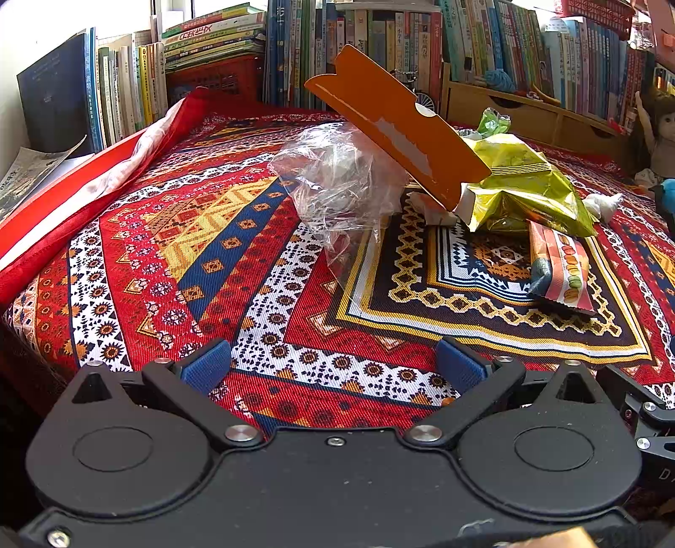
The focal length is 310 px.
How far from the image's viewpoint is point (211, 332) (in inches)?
6.33

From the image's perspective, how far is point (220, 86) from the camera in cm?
54.4

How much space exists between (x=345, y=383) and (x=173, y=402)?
8.7cm

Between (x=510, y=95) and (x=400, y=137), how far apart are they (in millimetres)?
477

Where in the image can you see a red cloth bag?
(60,185)

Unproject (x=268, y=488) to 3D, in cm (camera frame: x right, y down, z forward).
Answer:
(-1.2, 3.9, 4.4)

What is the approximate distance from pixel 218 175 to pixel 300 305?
22.5 centimetres

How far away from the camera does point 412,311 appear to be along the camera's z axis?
0.172 metres

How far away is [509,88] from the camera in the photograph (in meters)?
0.482

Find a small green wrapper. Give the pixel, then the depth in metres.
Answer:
[492,120], 0.303 metres

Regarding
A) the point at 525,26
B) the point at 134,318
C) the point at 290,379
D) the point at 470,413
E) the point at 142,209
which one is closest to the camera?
the point at 470,413

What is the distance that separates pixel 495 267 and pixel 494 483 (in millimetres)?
185

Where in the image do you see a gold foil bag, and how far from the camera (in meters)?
(523,186), 0.224 meters

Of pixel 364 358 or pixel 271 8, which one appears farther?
pixel 271 8

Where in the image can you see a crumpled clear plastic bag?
(338, 181)

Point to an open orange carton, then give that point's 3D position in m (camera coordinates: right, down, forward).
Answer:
(401, 127), at (0.042, -0.089, 0.186)

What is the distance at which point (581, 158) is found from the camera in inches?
17.94

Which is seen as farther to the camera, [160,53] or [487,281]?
[160,53]

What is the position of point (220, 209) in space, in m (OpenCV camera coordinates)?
(-0.102, -0.051, 0.265)

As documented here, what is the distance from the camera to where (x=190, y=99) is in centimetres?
48.6

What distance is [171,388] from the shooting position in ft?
0.240

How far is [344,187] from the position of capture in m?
0.216

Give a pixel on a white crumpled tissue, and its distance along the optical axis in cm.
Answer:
(603, 205), 24.8 cm
